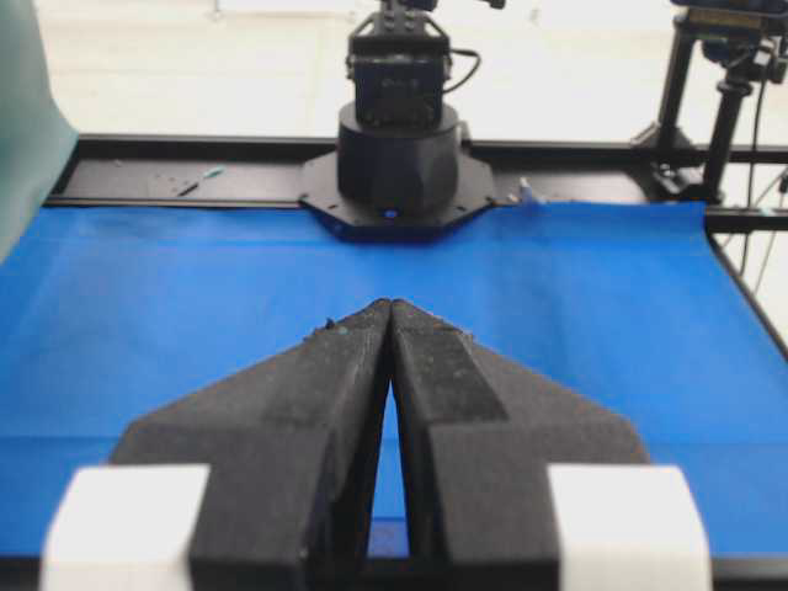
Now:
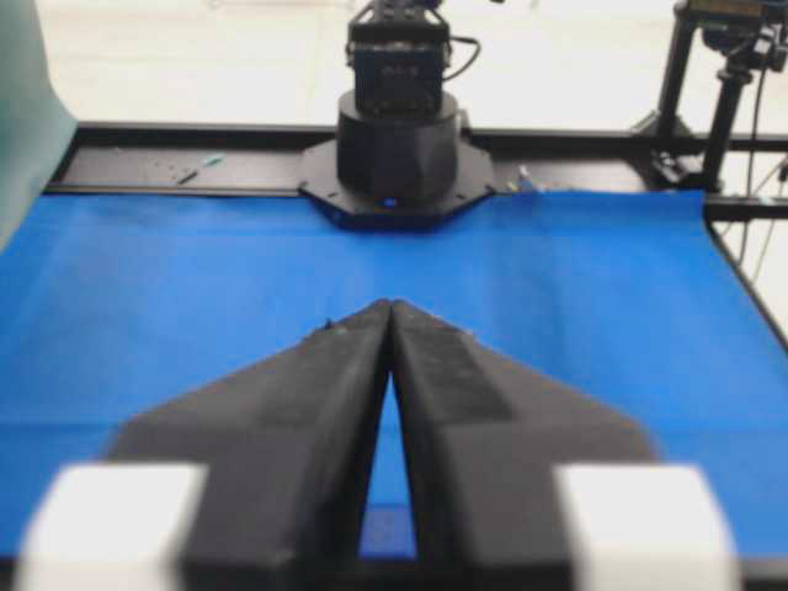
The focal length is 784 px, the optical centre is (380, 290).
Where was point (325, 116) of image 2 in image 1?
[326, 128]
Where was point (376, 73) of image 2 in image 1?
[376, 85]
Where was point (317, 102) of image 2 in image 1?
[316, 112]
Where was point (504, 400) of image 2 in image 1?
on the gripper
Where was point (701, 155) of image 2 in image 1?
[701, 167]
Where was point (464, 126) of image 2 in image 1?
[465, 137]
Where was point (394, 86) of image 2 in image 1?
[394, 98]
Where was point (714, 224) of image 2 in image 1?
[715, 235]
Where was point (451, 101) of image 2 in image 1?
[451, 113]
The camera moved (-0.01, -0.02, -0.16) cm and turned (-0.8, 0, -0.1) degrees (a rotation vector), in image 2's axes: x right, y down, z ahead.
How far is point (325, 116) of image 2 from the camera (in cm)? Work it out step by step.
Same point in image 1: (326, 128)
Lens distortion: small
Corrected for the turn = (326, 128) rotated by (0.8, 0, 0.1) degrees = (326, 116)
Shift in x = 326 - 325 = 1 px, too small to triangulate
Depth ~ 219.3 cm
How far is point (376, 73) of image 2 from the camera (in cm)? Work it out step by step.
Same point in image 1: (376, 85)
Lens distortion: small
Corrected for the turn = (376, 85) rotated by (0.8, 0, 0.1) degrees = (376, 73)
Shift in x = 376 - 376 = 0 px, too small to triangulate
Depth ~ 73.2 cm
